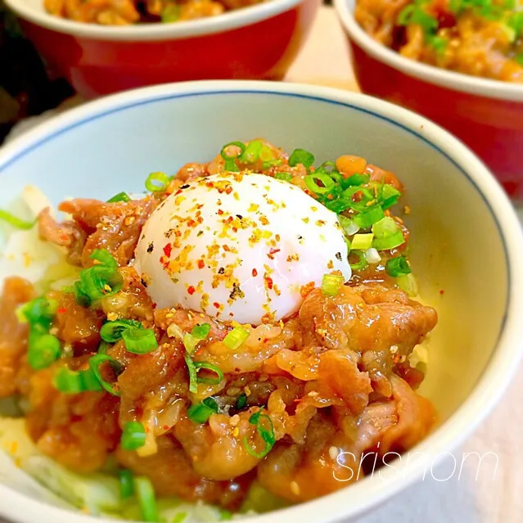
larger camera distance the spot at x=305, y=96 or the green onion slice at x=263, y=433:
spot at x=305, y=96
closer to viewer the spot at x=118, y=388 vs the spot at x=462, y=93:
spot at x=118, y=388
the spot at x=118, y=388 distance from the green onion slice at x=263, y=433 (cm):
3.6
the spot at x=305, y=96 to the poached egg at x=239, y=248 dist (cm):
7.2
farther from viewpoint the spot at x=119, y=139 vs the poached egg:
spot at x=119, y=139
